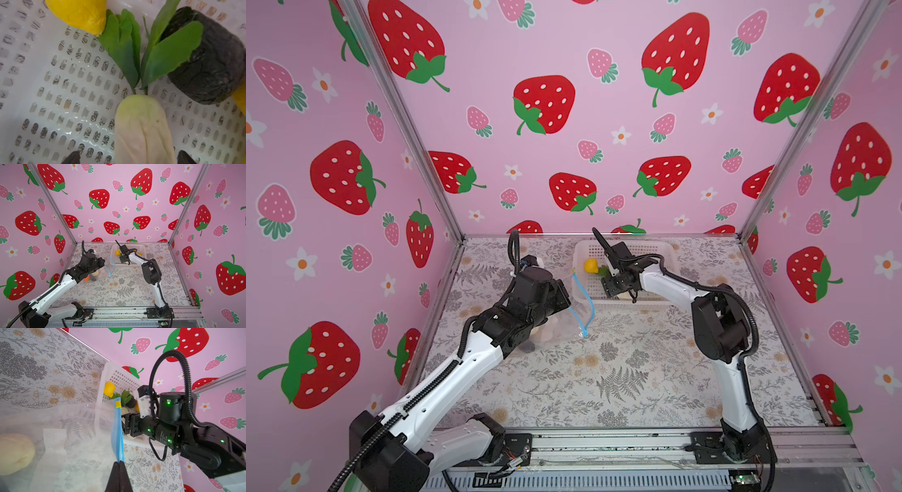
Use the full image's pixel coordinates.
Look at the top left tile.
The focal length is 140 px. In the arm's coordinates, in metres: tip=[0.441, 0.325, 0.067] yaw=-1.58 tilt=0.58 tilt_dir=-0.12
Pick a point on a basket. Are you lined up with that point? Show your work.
Basket: pixel (0, 70)
Spot straight below the gripper: (127, 159)
Gap right in the picture ≈ -0.101 m
Gap up in the picture ≈ 0.061 m
Picture right, in the arm's axes = (cos(yaw), sin(yaw)) = (cos(-1.58), sin(-1.58)) = (-0.009, -1.000)
Picture up, in the arm's axes = (-sin(yaw), cos(yaw)) = (1.000, -0.009)
Move = gap right * picture right + gap up * picture up = -0.101 * (-0.009, -1.000) + 0.061 * (1.000, -0.009) = (0.062, 0.100) m
Goal = tip + move = (0.441, 0.325) + (0.062, 0.100) = (0.503, 0.425) m
Distance to move = sqrt(0.062^2 + 0.100^2) = 0.118 m
Lined up (within 0.02 m)? 0.118 >= 0.02, so no
